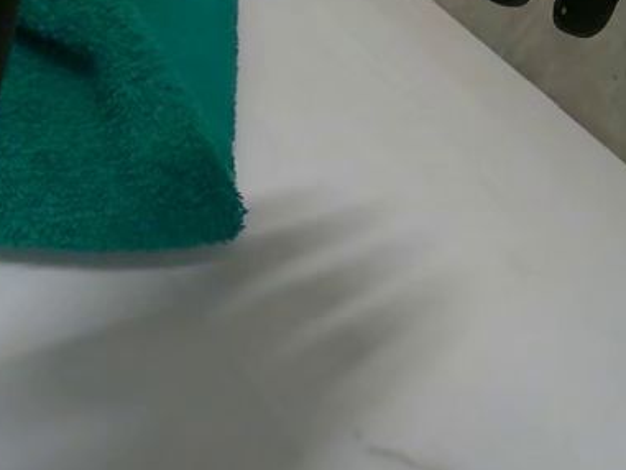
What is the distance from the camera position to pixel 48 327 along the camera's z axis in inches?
7.36

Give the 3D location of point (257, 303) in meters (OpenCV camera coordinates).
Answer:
(-0.020, 0.024, 0.235)

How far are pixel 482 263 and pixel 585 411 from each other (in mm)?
84

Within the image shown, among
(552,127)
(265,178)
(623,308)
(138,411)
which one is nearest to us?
(138,411)

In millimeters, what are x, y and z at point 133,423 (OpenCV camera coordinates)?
(-49, 51, 181)

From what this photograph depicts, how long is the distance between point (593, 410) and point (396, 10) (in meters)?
0.420

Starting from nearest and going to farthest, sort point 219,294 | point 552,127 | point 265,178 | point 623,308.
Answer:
point 219,294
point 265,178
point 623,308
point 552,127

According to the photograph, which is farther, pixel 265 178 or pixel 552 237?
pixel 552 237

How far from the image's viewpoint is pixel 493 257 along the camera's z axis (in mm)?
345

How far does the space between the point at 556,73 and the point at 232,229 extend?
0.525 m

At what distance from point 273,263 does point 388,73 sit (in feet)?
0.826

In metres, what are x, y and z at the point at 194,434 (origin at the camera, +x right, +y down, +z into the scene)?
(-0.033, 0.056, 0.187)

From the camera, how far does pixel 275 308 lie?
0.782 feet

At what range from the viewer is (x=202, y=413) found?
0.194m

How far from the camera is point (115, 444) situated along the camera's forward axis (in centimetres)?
17.4

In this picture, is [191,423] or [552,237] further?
[552,237]

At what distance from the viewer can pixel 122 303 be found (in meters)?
0.206

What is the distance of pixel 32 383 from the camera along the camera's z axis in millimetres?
174

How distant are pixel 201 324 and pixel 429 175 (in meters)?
0.201

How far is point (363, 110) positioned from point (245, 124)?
104mm

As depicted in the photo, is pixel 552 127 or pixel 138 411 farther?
pixel 552 127

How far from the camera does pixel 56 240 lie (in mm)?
204

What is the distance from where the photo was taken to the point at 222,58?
13.14 inches
